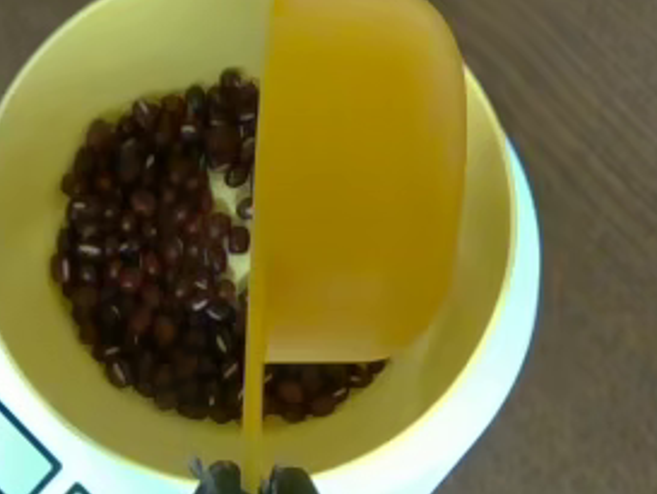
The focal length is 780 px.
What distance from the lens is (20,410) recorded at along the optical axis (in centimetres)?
21.7

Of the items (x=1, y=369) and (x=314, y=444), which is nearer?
(x=314, y=444)

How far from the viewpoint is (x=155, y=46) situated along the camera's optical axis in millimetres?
194

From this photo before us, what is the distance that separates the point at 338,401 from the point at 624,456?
106mm

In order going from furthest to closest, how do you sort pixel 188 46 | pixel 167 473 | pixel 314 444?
pixel 188 46 > pixel 314 444 > pixel 167 473

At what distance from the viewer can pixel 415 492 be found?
0.726 ft

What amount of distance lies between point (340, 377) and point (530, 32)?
0.150 m

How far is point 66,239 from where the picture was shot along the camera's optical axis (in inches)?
7.62

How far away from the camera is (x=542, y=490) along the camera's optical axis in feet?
0.811

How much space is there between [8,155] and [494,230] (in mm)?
111

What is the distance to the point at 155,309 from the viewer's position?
0.197 m

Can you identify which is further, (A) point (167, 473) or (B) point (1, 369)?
(B) point (1, 369)

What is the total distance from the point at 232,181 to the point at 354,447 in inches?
3.14

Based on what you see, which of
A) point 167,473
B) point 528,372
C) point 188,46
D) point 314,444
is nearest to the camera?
point 167,473

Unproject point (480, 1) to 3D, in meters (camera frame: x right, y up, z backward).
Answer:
(0.053, 0.088, -0.280)

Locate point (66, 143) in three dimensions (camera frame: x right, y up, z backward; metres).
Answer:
(-0.066, 0.026, -0.190)

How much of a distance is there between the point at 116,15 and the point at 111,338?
7.8 centimetres

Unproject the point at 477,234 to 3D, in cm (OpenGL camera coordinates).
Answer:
(3.3, 0.3, -18.1)

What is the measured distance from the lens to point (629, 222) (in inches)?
10.53

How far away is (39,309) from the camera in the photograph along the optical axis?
0.590ft

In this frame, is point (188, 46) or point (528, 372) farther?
point (528, 372)

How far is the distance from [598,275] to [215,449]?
146mm

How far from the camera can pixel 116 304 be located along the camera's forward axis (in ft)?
0.638
